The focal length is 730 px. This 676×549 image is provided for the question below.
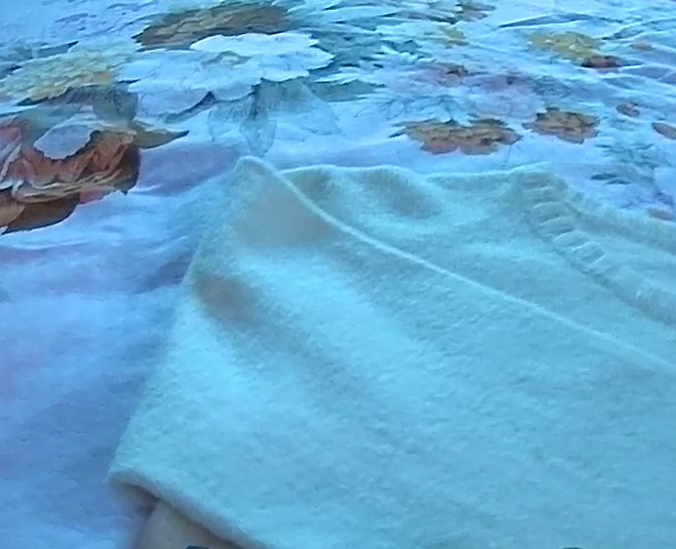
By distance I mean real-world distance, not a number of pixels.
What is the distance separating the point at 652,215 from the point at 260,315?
0.635 ft

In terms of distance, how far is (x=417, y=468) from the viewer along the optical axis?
18.8cm

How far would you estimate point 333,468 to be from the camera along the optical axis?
188 mm

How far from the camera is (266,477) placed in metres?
0.182

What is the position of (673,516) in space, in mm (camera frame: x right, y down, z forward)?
(91, 63, 173)

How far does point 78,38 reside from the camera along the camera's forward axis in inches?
21.42

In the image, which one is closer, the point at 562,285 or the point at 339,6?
the point at 562,285

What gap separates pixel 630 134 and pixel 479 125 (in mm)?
91

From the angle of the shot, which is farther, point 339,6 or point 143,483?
point 339,6

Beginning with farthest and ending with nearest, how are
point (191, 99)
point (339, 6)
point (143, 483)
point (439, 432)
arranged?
point (339, 6) > point (191, 99) > point (439, 432) > point (143, 483)

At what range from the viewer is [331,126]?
37.2cm

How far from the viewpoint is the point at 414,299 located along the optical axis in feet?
0.822

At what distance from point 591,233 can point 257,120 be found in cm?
18.5

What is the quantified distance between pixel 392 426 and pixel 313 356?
0.036 meters

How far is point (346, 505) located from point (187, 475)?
4.1 centimetres

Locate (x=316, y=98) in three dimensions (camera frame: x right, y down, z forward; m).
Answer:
(-0.013, -0.099, 0.402)

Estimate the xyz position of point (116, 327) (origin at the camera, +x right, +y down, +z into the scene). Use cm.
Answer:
(-8.0, 1.7, 25.5)

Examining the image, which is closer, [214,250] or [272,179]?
[214,250]

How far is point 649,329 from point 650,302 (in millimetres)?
14

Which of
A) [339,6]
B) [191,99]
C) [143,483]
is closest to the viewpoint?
[143,483]

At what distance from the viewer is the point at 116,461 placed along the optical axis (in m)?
0.182

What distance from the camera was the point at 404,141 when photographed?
355 millimetres

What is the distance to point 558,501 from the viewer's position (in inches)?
7.00
